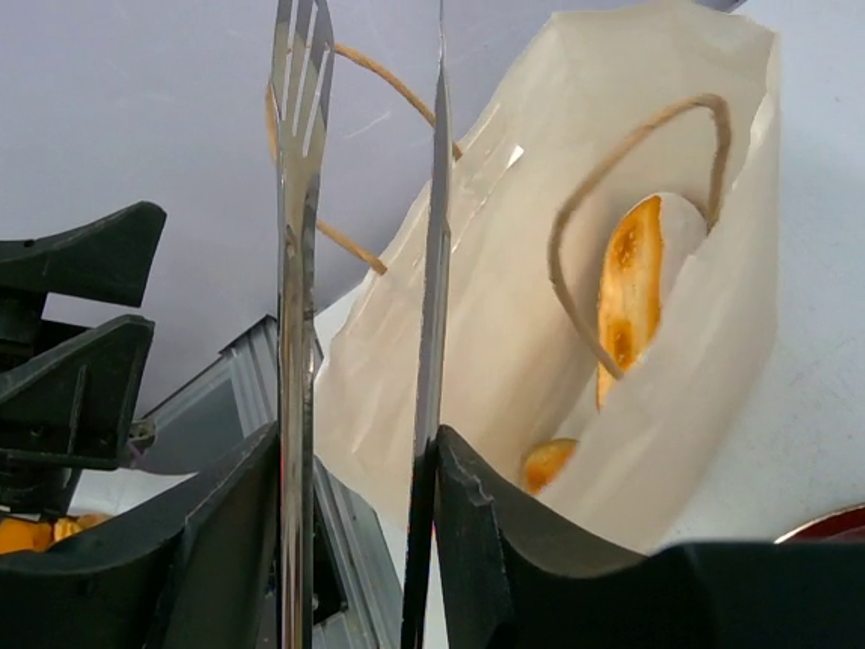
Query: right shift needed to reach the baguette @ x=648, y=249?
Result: yes
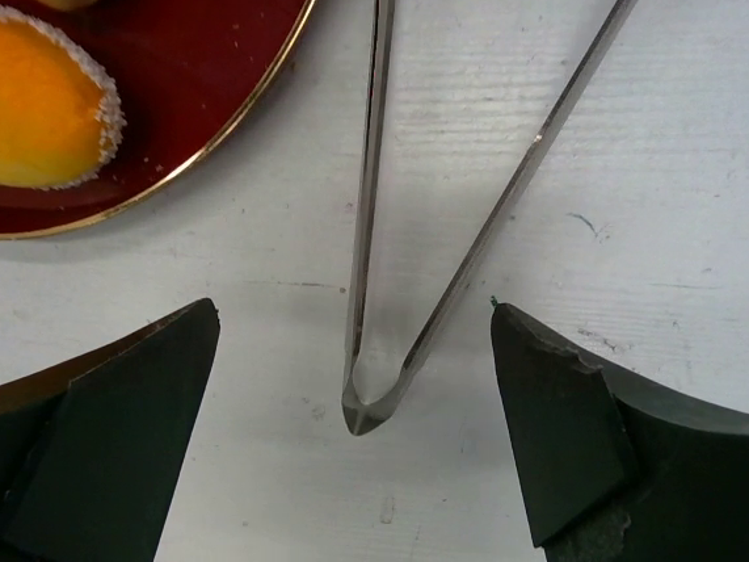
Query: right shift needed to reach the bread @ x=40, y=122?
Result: no
